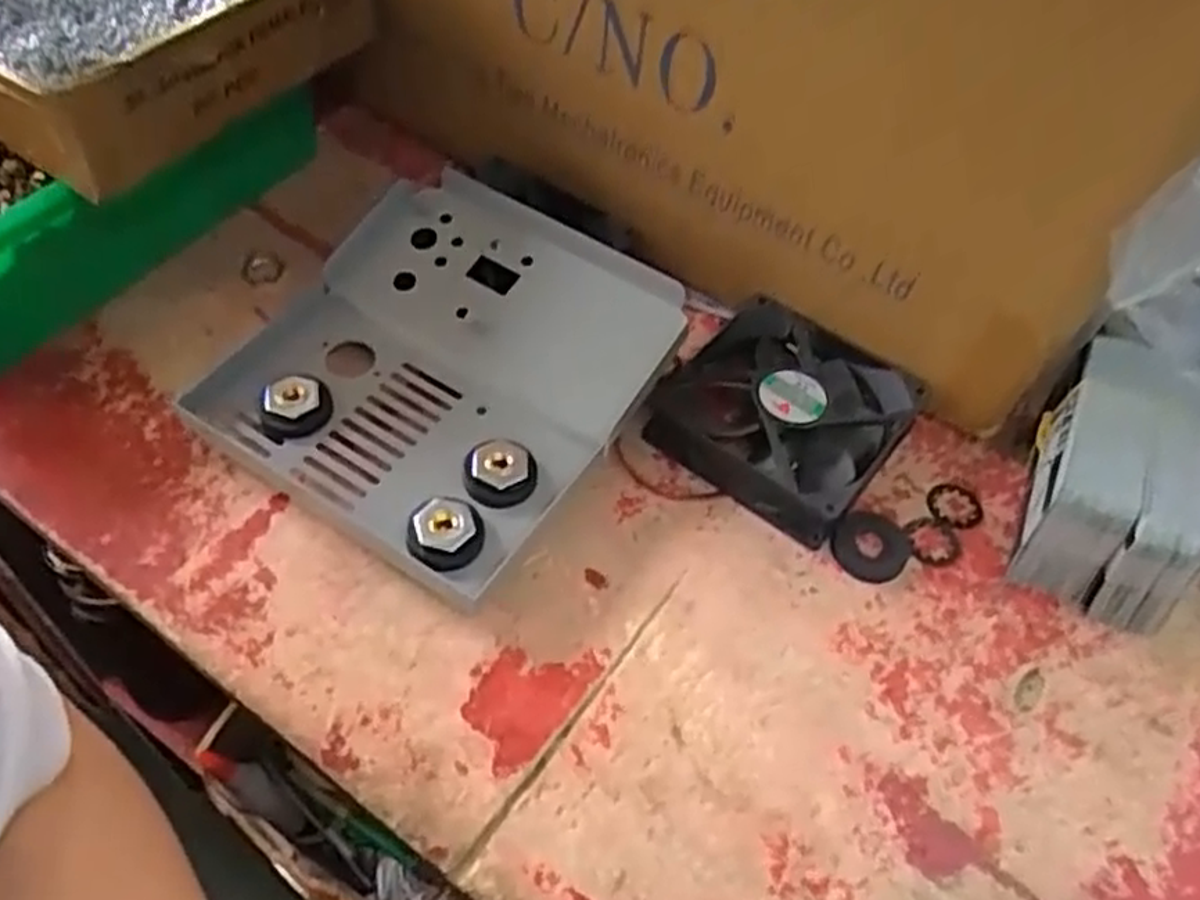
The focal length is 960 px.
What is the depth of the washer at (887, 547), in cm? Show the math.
Opposite edges: (830, 547), (912, 547)
Real size: about 3.4 cm
Size in the image = 912 - 830 = 82 px
Depth = focal length * real size / size in the image = 960 * 3.4 / 82 = 39.8 cm
